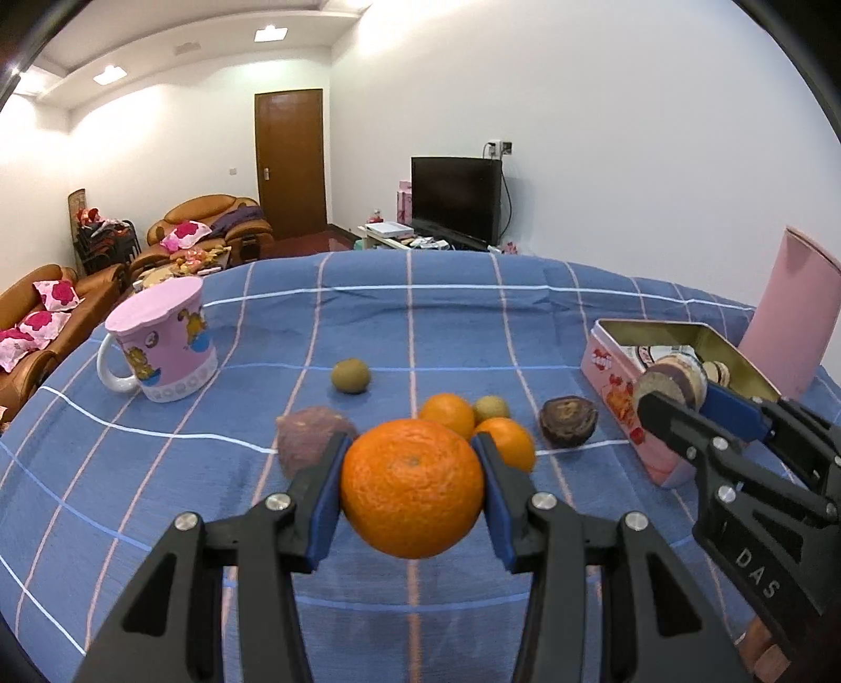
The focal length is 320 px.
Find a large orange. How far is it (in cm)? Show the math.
Position in the image: (451, 411)
Opposite edges: (426, 401), (474, 423)
Apparent span = √((474 − 426)² + (423 − 401)²) = 53 px
Actual span ≈ 3.2 cm
Distance = focal length × actual span ÷ apparent span = 320 × 3.2 ÷ 53 = 19.3 cm
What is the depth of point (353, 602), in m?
0.115
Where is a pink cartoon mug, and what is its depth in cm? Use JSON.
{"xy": [159, 328], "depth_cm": 19.1}
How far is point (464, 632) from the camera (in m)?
0.103
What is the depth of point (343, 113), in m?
2.896
